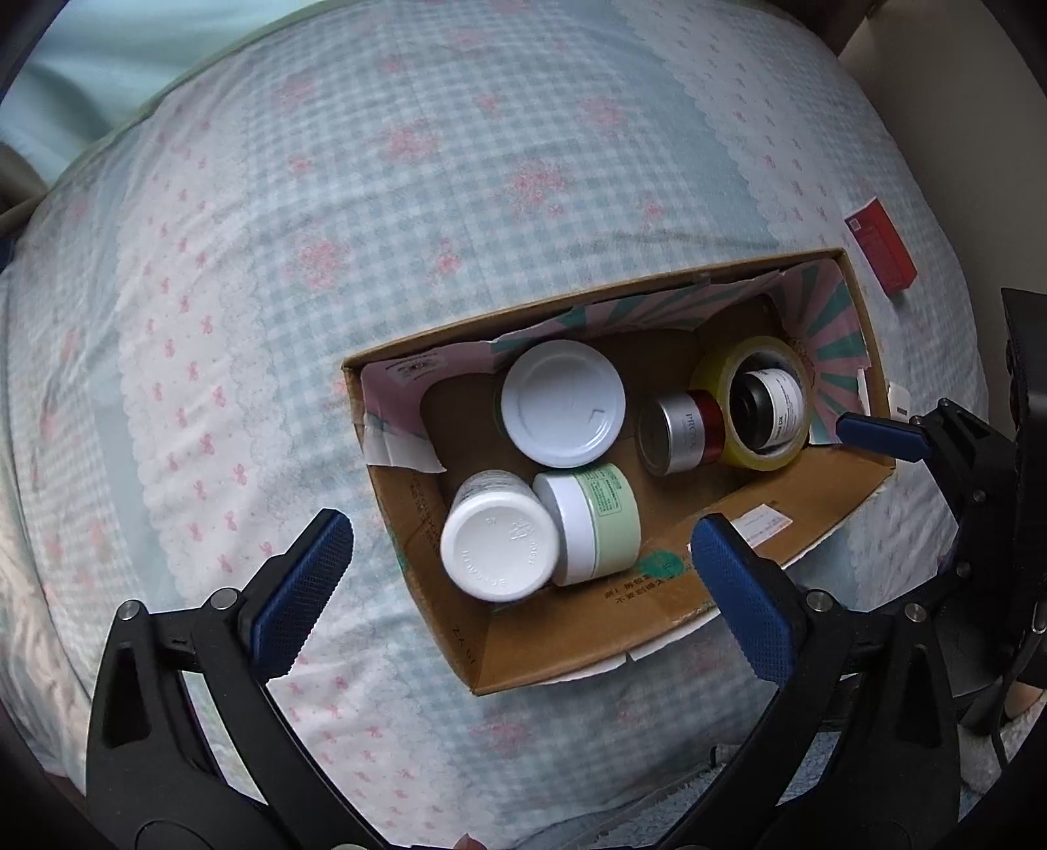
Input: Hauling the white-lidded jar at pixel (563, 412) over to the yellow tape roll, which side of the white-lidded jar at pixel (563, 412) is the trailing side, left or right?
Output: left
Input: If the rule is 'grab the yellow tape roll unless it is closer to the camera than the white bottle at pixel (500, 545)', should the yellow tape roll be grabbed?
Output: yes
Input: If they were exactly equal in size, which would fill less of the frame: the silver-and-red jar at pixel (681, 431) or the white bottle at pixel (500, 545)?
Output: the silver-and-red jar
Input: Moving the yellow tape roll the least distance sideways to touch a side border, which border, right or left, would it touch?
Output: right
